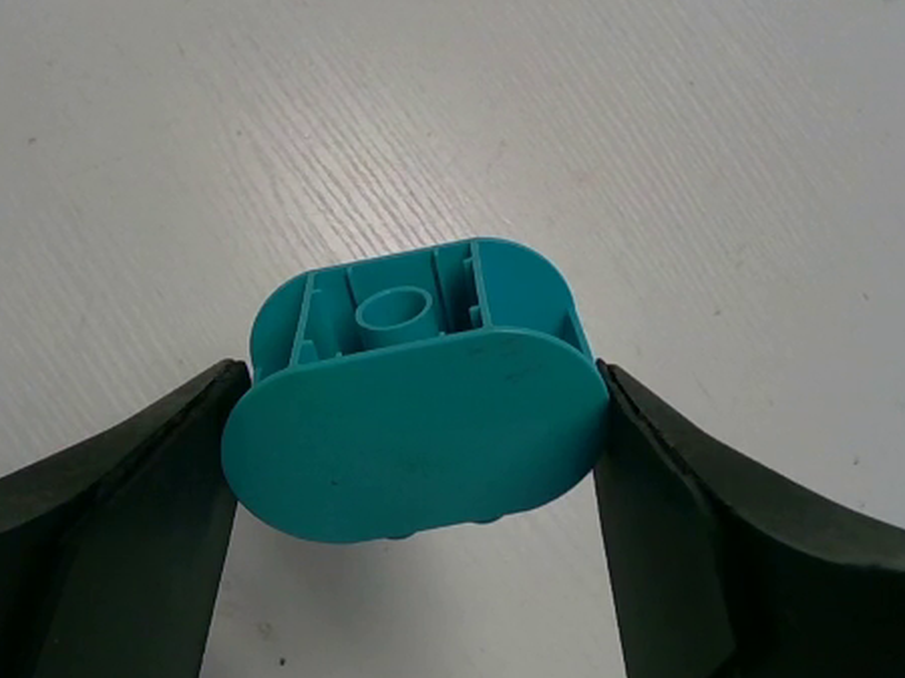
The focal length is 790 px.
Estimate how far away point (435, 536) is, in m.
0.280
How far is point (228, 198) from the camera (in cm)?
28.8
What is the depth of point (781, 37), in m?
0.344
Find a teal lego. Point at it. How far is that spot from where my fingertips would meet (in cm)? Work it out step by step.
Where the fingertips would meet: at (421, 383), depth ~ 14.9 cm
Teal lego: at (429, 393), depth ~ 12.0 cm
Forward = object depth - fingertip depth = 12.0 - 14.9 = -2.9 cm
Right of the fingertips ~ 0.2 cm
Down from the fingertips ~ -0.2 cm
Total distance = sqrt(forward**2 + right**2 + down**2) = sqrt((-2.9)**2 + 0.2**2 + (-0.2)**2) = 2.9 cm
